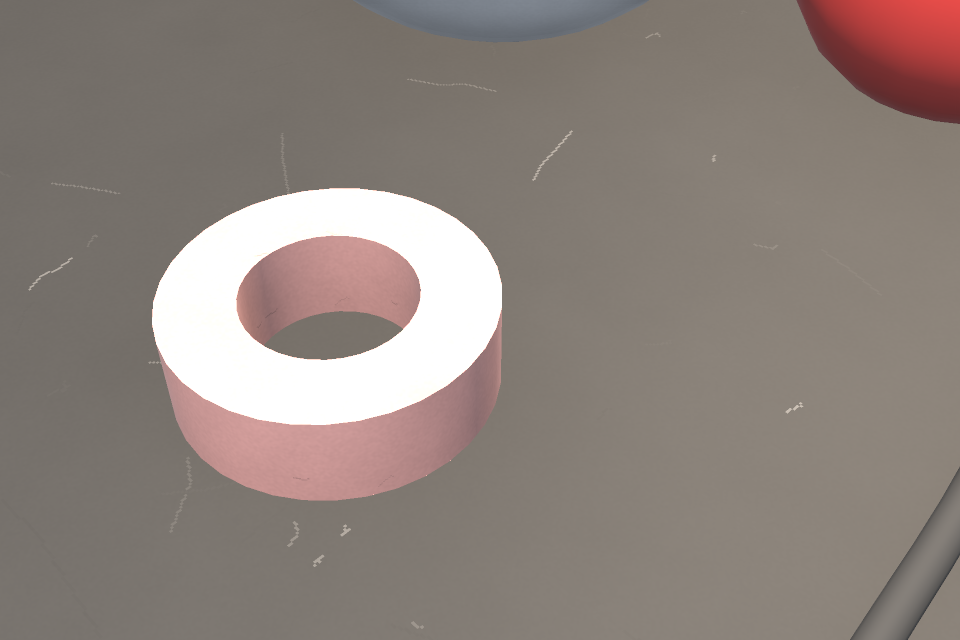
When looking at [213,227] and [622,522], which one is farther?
[213,227]

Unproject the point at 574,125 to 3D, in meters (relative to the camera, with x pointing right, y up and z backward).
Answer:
(0.022, 0.045, -0.280)

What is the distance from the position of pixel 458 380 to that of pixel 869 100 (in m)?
0.15

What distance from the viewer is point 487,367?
204mm

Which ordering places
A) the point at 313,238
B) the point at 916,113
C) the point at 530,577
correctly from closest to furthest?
the point at 530,577 < the point at 313,238 < the point at 916,113

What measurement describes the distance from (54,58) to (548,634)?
201 millimetres

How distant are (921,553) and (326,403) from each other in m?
0.10

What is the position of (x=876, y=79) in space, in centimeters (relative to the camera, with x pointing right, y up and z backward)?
(8.6, 5.2, -26.0)

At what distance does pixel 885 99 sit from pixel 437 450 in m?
0.14

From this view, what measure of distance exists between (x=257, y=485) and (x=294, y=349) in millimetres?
34

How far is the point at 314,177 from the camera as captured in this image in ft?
0.87

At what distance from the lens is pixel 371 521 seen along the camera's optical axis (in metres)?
0.20

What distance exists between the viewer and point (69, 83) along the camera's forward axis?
0.29 m

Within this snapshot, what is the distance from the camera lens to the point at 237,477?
0.20m

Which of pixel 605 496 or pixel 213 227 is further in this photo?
pixel 213 227

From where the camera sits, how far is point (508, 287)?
239mm

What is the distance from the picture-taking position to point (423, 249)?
0.22 metres

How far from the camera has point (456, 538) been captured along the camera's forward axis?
0.640 ft

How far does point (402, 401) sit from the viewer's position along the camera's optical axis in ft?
0.63

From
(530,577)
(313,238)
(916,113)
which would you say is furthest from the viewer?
(916,113)

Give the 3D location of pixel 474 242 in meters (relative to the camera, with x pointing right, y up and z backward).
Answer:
(-0.001, 0.014, -0.219)

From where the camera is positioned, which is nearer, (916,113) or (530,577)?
(530,577)

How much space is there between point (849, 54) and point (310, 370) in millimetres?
141
